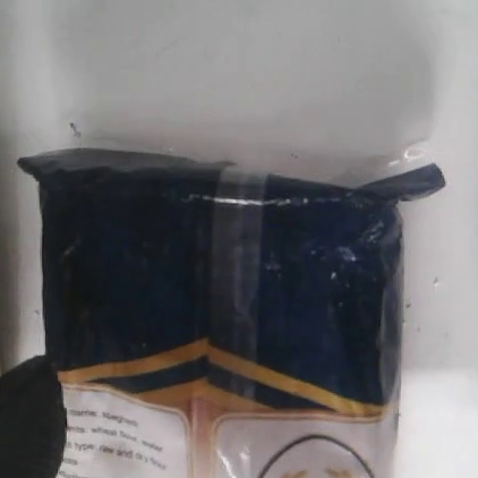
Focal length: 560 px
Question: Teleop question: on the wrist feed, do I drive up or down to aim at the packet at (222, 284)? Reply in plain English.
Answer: I'd say up.

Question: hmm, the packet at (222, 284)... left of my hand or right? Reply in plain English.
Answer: Left, that's it.

